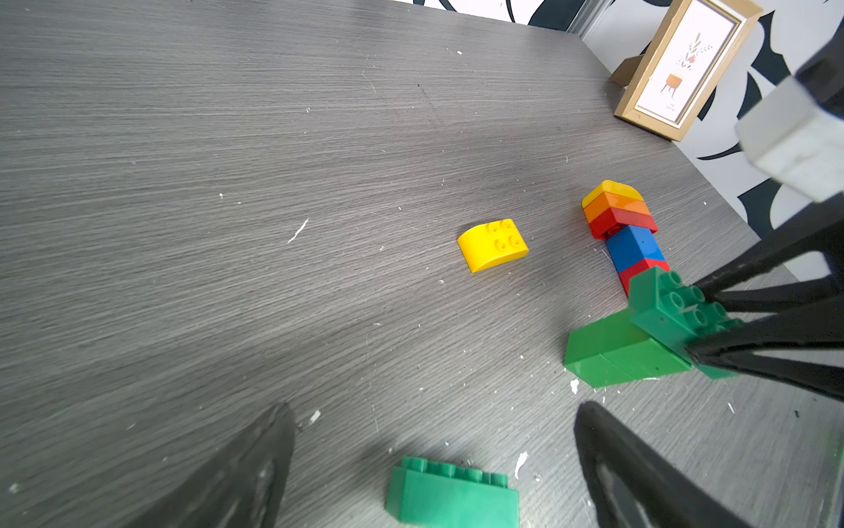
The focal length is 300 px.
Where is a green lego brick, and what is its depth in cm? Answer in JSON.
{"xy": [675, 314], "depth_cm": 16.0}
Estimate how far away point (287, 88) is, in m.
0.283
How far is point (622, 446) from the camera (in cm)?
7.4
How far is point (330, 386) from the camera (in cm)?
17.6
